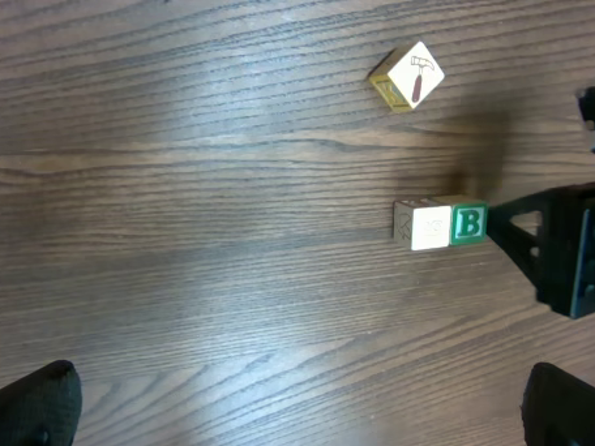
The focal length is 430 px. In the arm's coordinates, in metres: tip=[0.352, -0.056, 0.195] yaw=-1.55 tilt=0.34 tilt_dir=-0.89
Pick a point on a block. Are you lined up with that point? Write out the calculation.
Block: pixel (407, 76)
Spot straight below the gripper: (213, 212)
Error right in the picture ~ 0.121 m
Error up in the picture ~ 0.089 m
Picture right, in the arm's axes = (cos(yaw), sin(yaw)) = (cos(-1.55), sin(-1.55)) = (0.021, -1.000)
Picture up, in the arm's axes = (-sin(yaw), cos(yaw)) = (1.000, 0.021)
Move = error right * picture right + error up * picture up = 0.121 * (0.021, -1.000) + 0.089 * (1.000, 0.021) = (0.092, -0.119) m
New position = tip + move = (0.352, -0.056) + (0.092, -0.119) = (0.444, -0.175) m
Distance to move = sqrt(0.092**2 + (-0.119)**2) = 0.150 m
Lined up (within 0.02 m)? 0.150 >= 0.02, so no
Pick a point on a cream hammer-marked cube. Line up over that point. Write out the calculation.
Cream hammer-marked cube: pixel (440, 222)
Spot straight below the gripper: (213, 212)
Error right in the picture ~ 0.155 m
Error up in the picture ~ -0.008 m
Picture right, in the arm's axes = (cos(yaw), sin(yaw)) = (cos(-1.55), sin(-1.55)) = (0.021, -1.000)
Picture up, in the arm's axes = (-sin(yaw), cos(yaw)) = (1.000, 0.021)
Move = error right * picture right + error up * picture up = 0.155 * (0.021, -1.000) + (-0.008) * (1.000, 0.021) = (-0.005, -0.155) m
New position = tip + move = (0.352, -0.056) + (-0.005, -0.155) = (0.347, -0.211) m
Distance to move = sqrt((-0.005)**2 + (-0.155)**2) = 0.155 m
Already lined up (within 0.02 m)? 0.155 >= 0.02, so no
